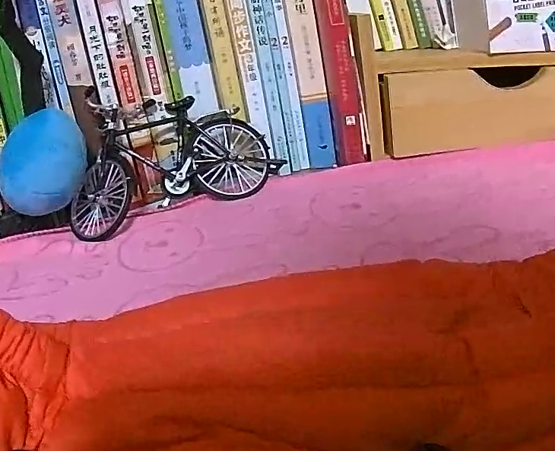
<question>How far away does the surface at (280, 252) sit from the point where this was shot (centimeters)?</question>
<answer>33.8cm</answer>
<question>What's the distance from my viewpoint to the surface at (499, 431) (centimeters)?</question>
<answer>13.6cm</answer>
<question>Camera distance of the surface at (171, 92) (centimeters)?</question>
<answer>44.2cm</answer>
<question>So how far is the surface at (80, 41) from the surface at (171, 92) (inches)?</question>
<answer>3.3in</answer>
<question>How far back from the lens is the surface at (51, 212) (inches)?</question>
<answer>15.3in</answer>
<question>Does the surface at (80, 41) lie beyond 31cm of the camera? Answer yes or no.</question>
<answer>Yes</answer>
